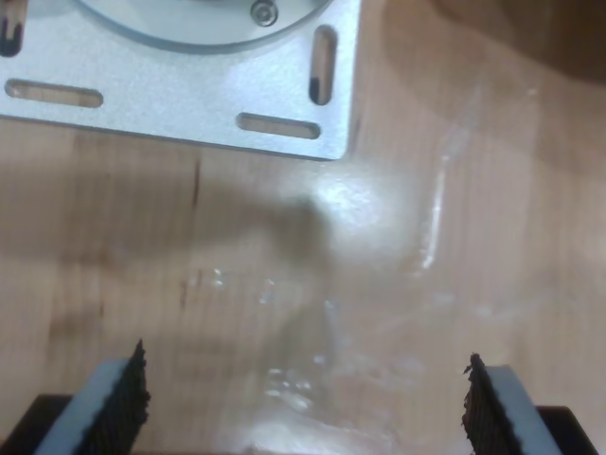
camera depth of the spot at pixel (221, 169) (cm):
20.9
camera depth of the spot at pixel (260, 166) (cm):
21.2
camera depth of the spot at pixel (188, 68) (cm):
20.1
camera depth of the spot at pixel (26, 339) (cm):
19.7
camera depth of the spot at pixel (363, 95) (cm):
21.9
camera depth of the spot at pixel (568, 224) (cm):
24.0
